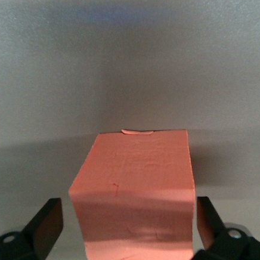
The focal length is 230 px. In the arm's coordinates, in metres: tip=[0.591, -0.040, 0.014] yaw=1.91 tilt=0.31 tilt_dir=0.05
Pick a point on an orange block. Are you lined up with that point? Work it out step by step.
Orange block: pixel (134, 188)
Where the gripper would land: (130, 201)
Gap right in the image: about 0.009 m
Gap up in the image: about 0.043 m
Image right, in the arm's axes = (cos(yaw), sin(yaw)) = (cos(1.91), sin(1.91)) = (-0.333, 0.943)
Image up, in the arm's axes = (-sin(yaw), cos(yaw)) = (-0.943, -0.333)
Move = gap right * image right + gap up * image up = 0.009 * (-0.333, 0.943) + 0.043 * (-0.943, -0.333) = (-0.044, -0.006) m
New position = tip + move = (0.591, -0.040) + (-0.044, -0.006) = (0.547, -0.046) m
Distance to move = sqrt((-0.044)^2 + (-0.006)^2) = 0.044 m
Lined up (within 0.02 m)? 0.044 >= 0.02, so no
